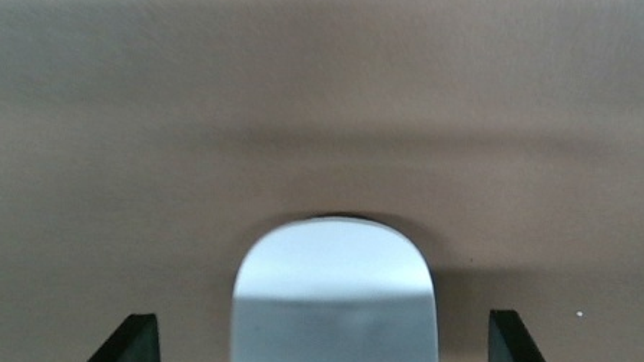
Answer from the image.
What vertical offset, in the gripper frame, lies between the mouse and the gripper's approach axis?
5 millimetres down
Sideways move to line up with the mouse, please.
2 millimetres to the right
Estimate depth: the mouse.
Options: 78 millimetres | 158 millimetres
158 millimetres
